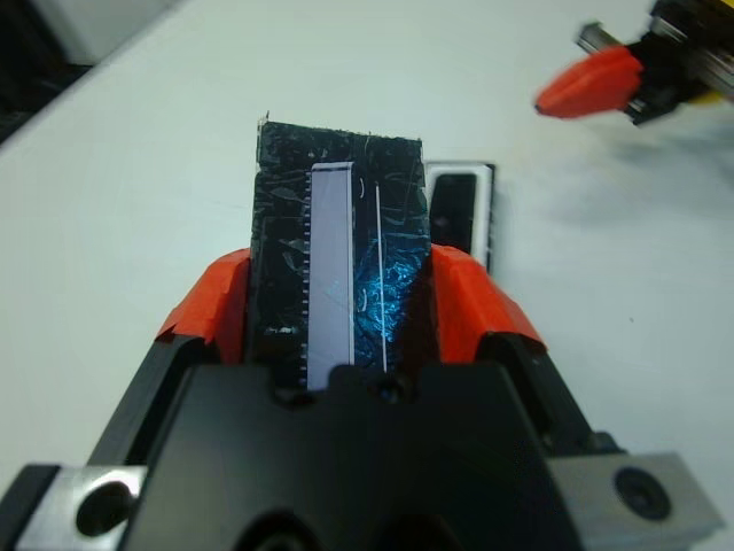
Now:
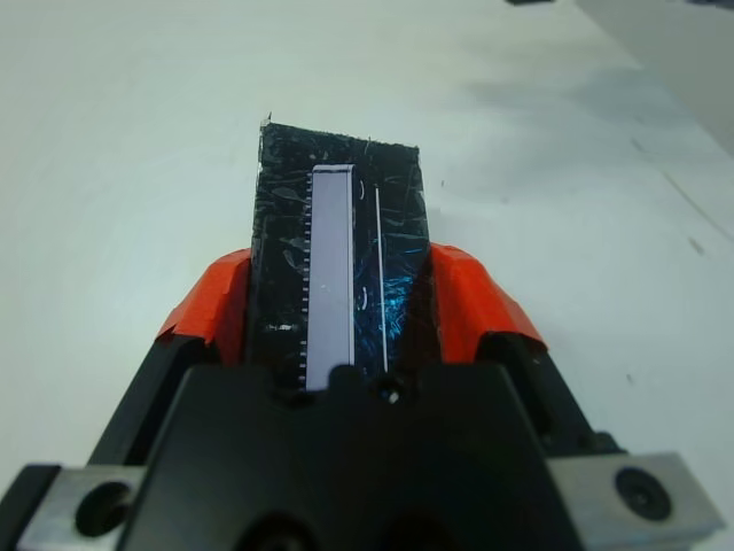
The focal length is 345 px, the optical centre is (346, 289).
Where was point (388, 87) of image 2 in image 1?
[525, 108]
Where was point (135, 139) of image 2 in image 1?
hidden
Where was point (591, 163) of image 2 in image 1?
[678, 182]
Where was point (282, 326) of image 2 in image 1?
moved
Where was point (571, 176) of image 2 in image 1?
[655, 190]
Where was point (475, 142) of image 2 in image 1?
[582, 156]
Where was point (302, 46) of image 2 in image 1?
[466, 71]
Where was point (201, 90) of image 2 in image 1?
[389, 107]
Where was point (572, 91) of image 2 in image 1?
[695, 118]
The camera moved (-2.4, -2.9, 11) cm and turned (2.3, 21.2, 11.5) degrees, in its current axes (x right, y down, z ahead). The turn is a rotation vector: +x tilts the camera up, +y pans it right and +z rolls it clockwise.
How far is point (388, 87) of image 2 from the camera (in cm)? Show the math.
In image 1: (525, 108)
Lens distortion: small
With the camera's turn undone = (525, 108) rotated by (-2.3, -21.2, -11.5) degrees = (350, 124)
Shift in x = 350 - 388 = -38 px
Pixels from centre = 350 - 346 = 4 px
Depth = (focal length * move right - pixels from centre * move ahead) / shift = (345 * (-2.4) - 4 * 11) / (-38) = (-828 - 44) / (-38) = -872 / (-38) = 22.9 cm
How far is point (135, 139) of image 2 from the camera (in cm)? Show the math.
In image 1: hidden, so can't triangulate
Depth by eye: about 19.8 cm
